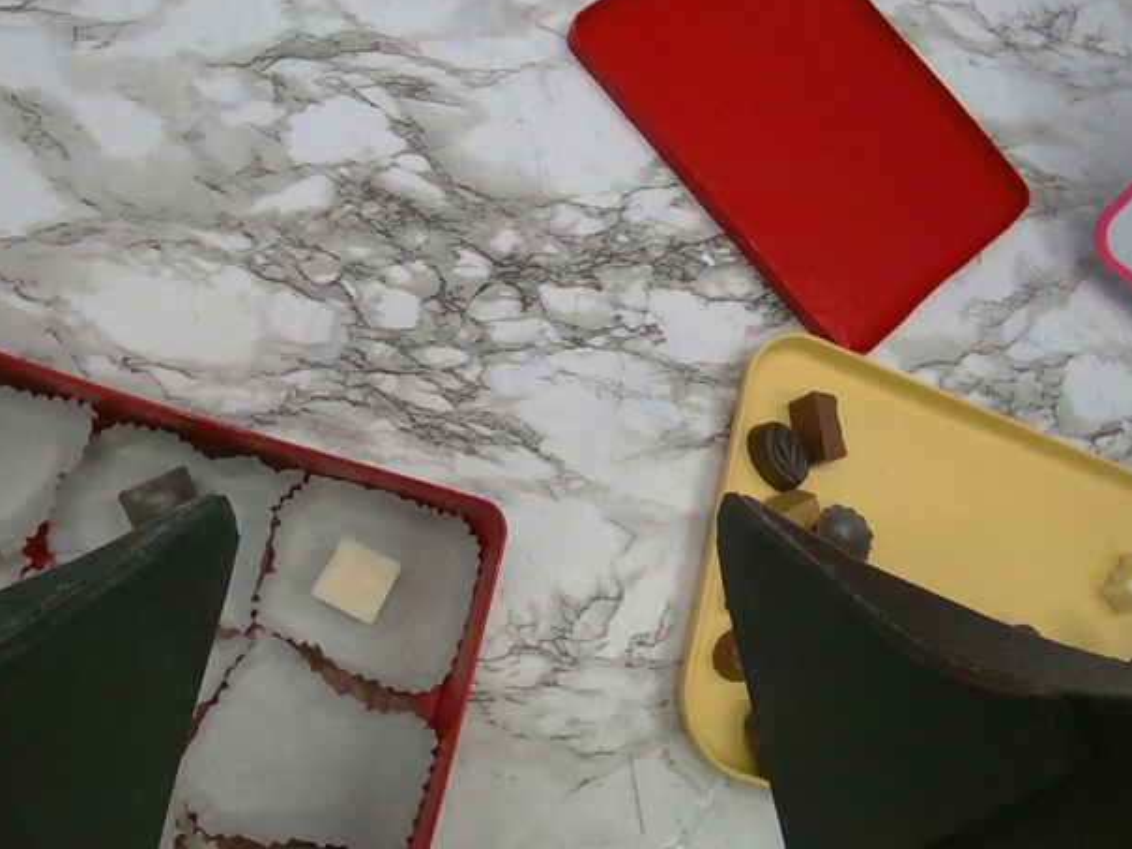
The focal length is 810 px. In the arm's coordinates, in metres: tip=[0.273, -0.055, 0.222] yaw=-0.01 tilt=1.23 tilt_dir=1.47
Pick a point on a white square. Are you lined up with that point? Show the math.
White square: pixel (358, 576)
Where the gripper would land if lowered vertically: (374, 616)
Gap right in the image ≈ -0.007 m
Gap up in the image ≈ 0.015 m
Image right, in the arm's axes = (cos(yaw), sin(yaw)) = (cos(-0.01), sin(-0.01)) = (1.000, -0.010)
Image up, in the arm's axes = (-sin(yaw), cos(yaw)) = (0.010, 1.000)
Move = gap right · image right + gap up · image up = -0.007 · (1.000, -0.010) + 0.015 · (0.010, 1.000) = (-0.007, 0.015) m
Target = tip + move = (0.273, -0.055) + (-0.007, 0.015) = (0.266, -0.040) m
Length of the move = √((-0.007)² + 0.015²) = 0.017 m
Lined up (within 0.02 m)? 0.017 < 0.02, so yes
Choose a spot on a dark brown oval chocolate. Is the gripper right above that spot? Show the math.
Dark brown oval chocolate: pixel (777, 455)
Where the gripper would land if lowered vertically: (374, 616)
Gap right in the image ≈ 0.189 m
Gap up in the image ≈ 0.080 m
Image right, in the arm's axes = (cos(yaw), sin(yaw)) = (cos(-0.01), sin(-0.01)) = (1.000, -0.010)
Image up, in the arm's axes = (-sin(yaw), cos(yaw)) = (0.010, 1.000)
Move = gap right · image right + gap up · image up = 0.189 · (1.000, -0.010) + 0.080 · (0.010, 1.000) = (0.190, 0.078) m
Target = tip + move = (0.273, -0.055) + (0.190, 0.078) = (0.463, 0.023) m
Length of the move = √(0.190² + 0.078²) = 0.205 m
Lined up (within 0.02 m)? 0.205 ≥ 0.02, so no
